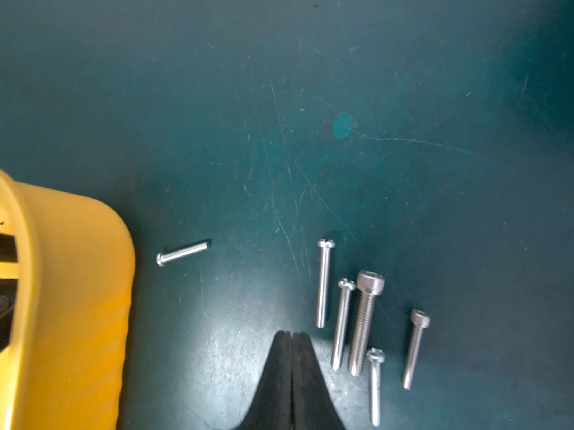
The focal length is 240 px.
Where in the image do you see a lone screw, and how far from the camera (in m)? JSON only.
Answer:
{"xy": [182, 253], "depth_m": 0.150}

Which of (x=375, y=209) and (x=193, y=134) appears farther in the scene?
(x=193, y=134)

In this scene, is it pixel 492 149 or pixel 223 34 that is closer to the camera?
pixel 492 149

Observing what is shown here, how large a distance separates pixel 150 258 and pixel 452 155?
0.609 ft

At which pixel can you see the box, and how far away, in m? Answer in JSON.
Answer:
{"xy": [76, 298], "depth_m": 0.108}

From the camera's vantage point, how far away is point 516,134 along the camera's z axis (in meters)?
0.125

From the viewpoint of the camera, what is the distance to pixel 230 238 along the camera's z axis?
14.6cm

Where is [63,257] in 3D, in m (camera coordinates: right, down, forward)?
(-0.097, 0.017, 0.102)

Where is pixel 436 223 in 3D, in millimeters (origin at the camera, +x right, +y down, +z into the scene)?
(78, 4, 128)

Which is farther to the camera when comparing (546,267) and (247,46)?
(247,46)

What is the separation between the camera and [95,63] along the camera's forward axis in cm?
17.6

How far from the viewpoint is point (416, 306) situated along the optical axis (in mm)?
127

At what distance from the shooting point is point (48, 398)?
9.8 centimetres

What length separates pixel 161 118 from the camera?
162 mm

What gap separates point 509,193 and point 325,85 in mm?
110

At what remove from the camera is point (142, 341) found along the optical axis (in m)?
0.150

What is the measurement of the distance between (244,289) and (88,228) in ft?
0.280

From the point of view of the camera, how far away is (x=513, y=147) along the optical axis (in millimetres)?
125
